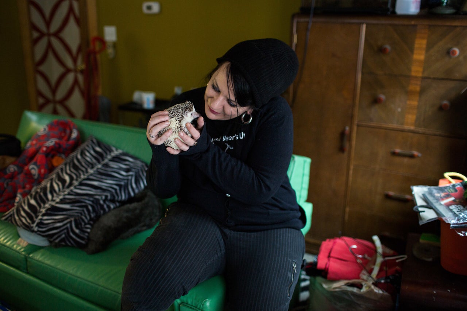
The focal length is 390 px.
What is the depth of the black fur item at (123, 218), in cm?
170.3
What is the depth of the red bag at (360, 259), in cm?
171.0
